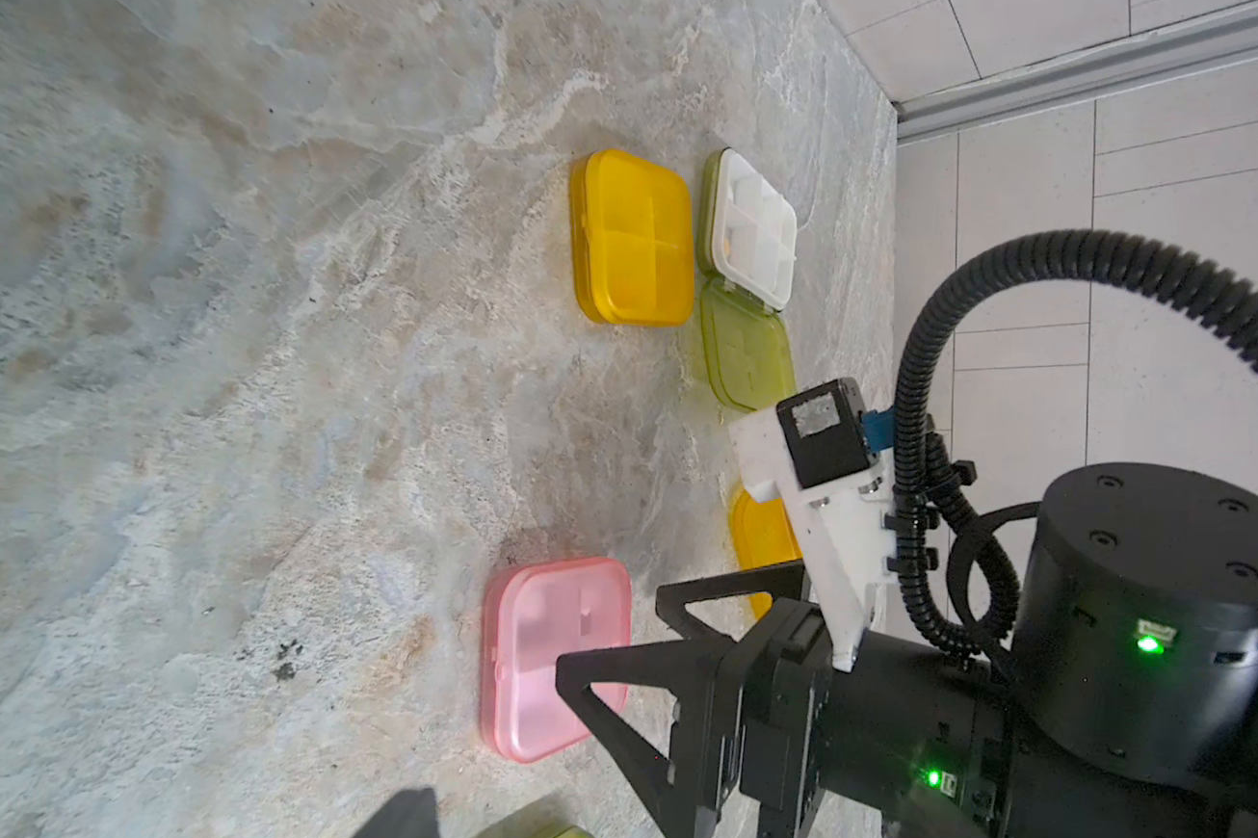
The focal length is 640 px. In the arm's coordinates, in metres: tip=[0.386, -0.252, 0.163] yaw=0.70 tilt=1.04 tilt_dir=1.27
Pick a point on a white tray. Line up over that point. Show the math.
White tray: pixel (755, 231)
Spot straight below the gripper: (237, 647)
Offset right in the picture ~ 0.268 m
Offset up in the picture ~ 0.173 m
Picture right, in the arm's axes = (cos(yaw), sin(yaw)) = (cos(0.70), sin(0.70)) = (0.765, 0.644)
Picture up, in the arm's axes = (-sin(yaw), cos(yaw)) = (-0.644, 0.765)
Move = offset right * picture right + offset up * picture up = 0.268 * (0.765, 0.644) + 0.173 * (-0.644, 0.765) = (0.094, 0.305) m
Target = tip + move = (0.386, -0.252) + (0.094, 0.305) = (0.480, 0.053) m
Length of the move = sqrt(0.094**2 + 0.305**2) = 0.319 m
Lined up before moving (within 0.02 m)? 0.319 >= 0.02, so no
